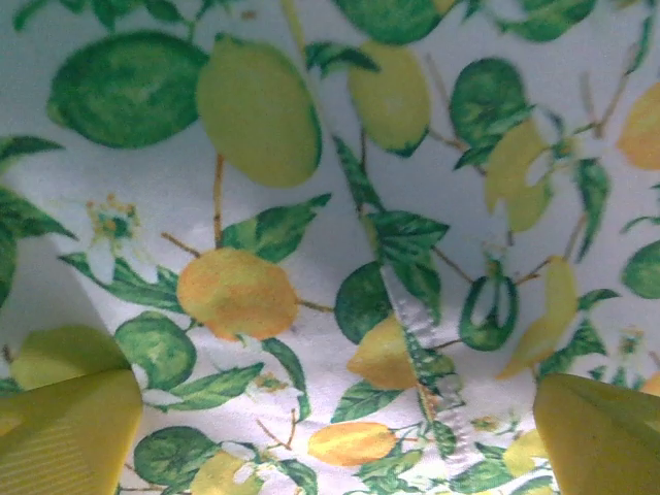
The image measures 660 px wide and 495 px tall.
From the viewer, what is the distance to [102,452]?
0.264 feet

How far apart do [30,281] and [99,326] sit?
1.7 centimetres

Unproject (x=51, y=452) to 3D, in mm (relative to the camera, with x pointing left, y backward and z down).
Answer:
(47, -67, 35)

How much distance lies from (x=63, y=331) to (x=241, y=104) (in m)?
0.064

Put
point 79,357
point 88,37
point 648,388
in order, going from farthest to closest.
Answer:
point 648,388, point 79,357, point 88,37

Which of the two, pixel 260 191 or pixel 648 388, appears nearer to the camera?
pixel 260 191

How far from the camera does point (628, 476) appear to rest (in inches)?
2.58

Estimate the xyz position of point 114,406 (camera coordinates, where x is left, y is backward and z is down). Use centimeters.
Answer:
(4.6, -8.5, 3.4)

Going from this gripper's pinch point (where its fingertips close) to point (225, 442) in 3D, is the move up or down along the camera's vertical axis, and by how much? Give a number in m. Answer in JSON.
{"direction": "down", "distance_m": 0.019}

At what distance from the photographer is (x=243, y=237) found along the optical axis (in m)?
0.088

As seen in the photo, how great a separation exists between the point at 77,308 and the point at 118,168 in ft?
0.110

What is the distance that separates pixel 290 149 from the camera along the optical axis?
83 mm

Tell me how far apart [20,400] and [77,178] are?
4.3cm

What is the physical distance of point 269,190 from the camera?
0.279 feet

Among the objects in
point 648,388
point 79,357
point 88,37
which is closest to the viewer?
point 88,37

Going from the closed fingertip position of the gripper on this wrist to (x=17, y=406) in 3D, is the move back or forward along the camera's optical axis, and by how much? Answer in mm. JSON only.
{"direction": "back", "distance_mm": 21}

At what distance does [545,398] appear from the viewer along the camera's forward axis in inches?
3.56

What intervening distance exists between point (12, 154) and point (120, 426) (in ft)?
0.195

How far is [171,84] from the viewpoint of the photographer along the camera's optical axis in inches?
2.96

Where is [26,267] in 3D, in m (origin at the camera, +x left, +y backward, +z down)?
(0.063, -0.083, 0.004)

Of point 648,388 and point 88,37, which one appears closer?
point 88,37

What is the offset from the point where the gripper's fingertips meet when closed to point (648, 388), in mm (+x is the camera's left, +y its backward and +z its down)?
(-99, -32, 10)

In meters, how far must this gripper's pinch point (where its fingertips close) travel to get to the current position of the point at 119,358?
0.052

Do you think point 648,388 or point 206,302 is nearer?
point 206,302

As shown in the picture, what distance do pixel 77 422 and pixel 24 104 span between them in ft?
0.194

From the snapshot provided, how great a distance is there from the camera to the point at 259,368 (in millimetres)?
101

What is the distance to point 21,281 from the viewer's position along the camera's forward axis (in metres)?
0.084
